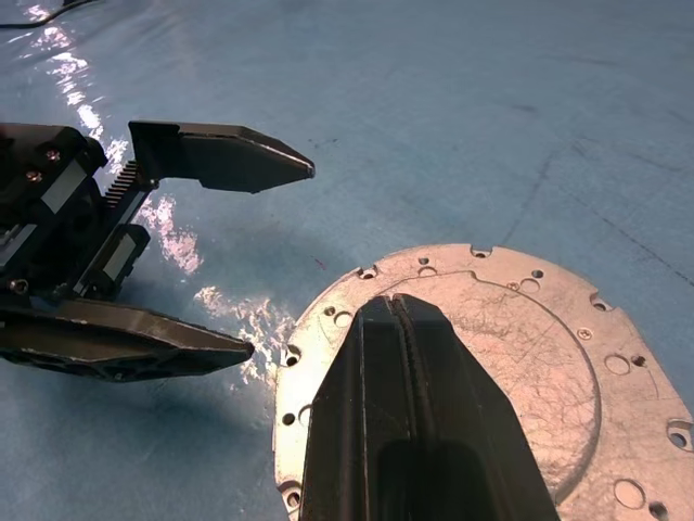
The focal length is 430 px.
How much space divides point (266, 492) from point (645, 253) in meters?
0.16

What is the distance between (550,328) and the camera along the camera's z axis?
0.359ft

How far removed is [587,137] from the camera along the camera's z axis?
210 millimetres

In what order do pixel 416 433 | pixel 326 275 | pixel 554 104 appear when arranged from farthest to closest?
pixel 554 104 > pixel 326 275 > pixel 416 433

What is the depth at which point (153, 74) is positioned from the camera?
0.35 metres

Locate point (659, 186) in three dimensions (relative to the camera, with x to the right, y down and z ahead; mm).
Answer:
(137, -34, 183)

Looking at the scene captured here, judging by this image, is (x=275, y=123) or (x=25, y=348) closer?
(x=25, y=348)

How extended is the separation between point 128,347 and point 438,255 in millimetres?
93

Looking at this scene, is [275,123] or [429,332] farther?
[275,123]

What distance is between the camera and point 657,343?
0.461 feet

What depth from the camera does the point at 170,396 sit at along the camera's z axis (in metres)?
0.15

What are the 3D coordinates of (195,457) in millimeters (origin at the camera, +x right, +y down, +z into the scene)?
(-48, 63, 140)

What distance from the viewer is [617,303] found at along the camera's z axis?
0.15 metres

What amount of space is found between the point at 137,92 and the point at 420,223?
10.60 inches

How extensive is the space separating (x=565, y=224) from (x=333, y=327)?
11.7 cm

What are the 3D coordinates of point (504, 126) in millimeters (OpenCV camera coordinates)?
(87, -74, 227)

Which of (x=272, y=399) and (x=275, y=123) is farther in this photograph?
(x=275, y=123)

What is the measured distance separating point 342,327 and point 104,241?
9.8 centimetres

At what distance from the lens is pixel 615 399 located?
97 mm

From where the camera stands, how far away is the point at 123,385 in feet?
0.53

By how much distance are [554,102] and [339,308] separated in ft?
0.62

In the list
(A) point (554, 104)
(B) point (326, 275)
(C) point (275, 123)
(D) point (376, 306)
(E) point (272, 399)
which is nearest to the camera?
(D) point (376, 306)

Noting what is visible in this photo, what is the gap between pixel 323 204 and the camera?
21.0cm
